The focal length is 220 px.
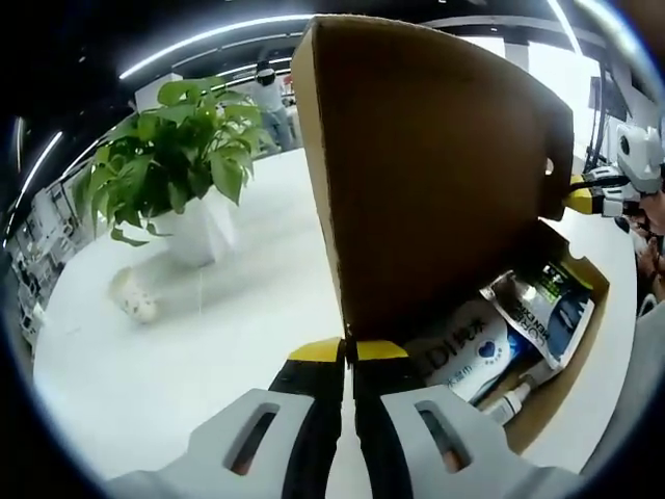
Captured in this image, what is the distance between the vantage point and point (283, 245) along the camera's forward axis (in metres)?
0.37

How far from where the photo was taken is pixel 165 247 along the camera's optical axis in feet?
1.33

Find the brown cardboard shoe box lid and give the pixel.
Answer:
(436, 167)

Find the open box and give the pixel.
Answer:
[588,343]

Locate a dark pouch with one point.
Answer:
(547, 301)

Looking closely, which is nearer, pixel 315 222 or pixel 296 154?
pixel 315 222

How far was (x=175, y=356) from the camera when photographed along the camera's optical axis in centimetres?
20.6

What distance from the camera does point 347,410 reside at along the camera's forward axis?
0.539 ft

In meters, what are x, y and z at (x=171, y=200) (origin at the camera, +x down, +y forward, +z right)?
(-0.055, 0.225, -0.225)

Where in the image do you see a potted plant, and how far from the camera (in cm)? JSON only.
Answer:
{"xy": [171, 167], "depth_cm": 21.6}

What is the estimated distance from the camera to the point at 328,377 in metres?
0.07

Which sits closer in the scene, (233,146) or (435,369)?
(435,369)

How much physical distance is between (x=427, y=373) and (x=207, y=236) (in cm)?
36.0

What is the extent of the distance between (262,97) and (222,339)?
8.433ft

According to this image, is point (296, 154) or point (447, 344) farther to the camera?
point (296, 154)

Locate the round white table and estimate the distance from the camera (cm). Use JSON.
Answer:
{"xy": [230, 343], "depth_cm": 22.8}

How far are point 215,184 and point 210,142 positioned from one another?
4.96 inches

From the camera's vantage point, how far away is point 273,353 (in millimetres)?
218

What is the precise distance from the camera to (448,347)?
5.69 inches

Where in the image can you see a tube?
[516, 396]

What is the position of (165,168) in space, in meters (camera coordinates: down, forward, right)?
(-0.096, 0.210, -0.232)

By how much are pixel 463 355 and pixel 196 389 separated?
28.4 cm

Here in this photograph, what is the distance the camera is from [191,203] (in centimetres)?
27.2
